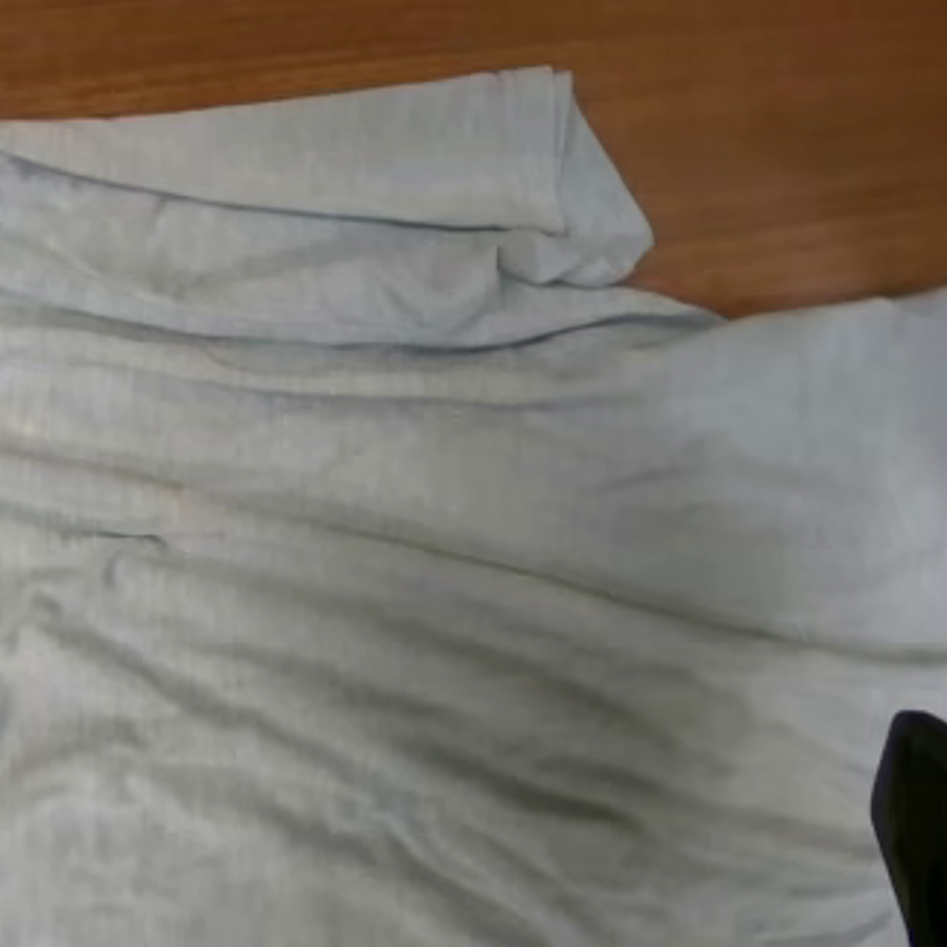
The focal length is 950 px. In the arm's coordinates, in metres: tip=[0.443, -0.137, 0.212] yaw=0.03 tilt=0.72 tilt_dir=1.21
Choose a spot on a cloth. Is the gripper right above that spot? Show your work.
Cloth: at (419, 571)
Spot straight below the gripper: (195, 655)
Offset right in the image ≈ 0.074 m
Offset up in the image ≈ 0.029 m
Image right, in the arm's axes = (cos(yaw), sin(yaw)) = (cos(0.03), sin(0.03)) = (1.000, 0.030)
Image up, in the arm's axes = (-sin(yaw), cos(yaw)) = (-0.030, 1.000)
Move = offset right × image right + offset up × image up = 0.074 × (1.000, 0.030) + 0.029 × (-0.030, 1.000) = (0.073, 0.031) m
New position = tip + move = (0.443, -0.137) + (0.073, 0.031) = (0.516, -0.106) m
Distance to move = √(0.073² + 0.031²) = 0.079 m
Lined up (within 0.02 m)? 0.079 ≥ 0.02, so no
